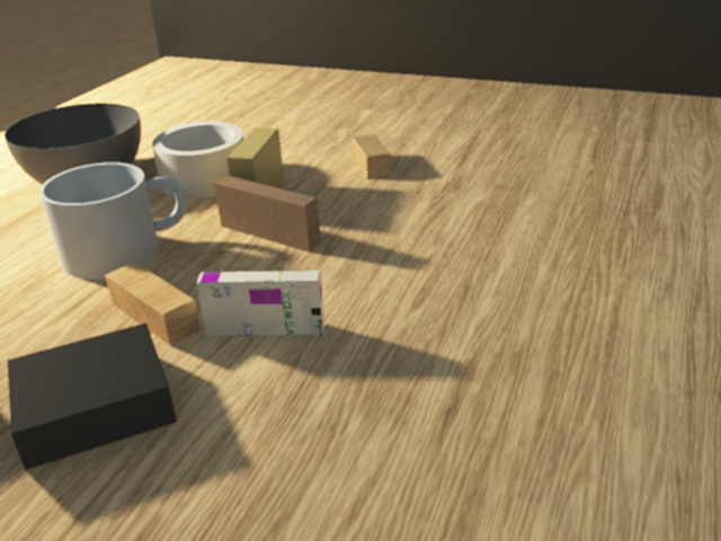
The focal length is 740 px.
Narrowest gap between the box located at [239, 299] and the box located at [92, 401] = 40 mm
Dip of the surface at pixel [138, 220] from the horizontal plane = 90 deg
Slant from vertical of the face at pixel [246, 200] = 0 deg
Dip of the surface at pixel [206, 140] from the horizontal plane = 90 deg
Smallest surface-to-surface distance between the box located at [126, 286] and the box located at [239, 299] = 6 mm
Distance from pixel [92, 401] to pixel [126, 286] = 133 mm
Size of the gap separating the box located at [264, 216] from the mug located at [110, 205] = 27 mm
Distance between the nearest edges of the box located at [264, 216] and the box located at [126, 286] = 118 mm
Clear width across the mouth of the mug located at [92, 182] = 80 mm
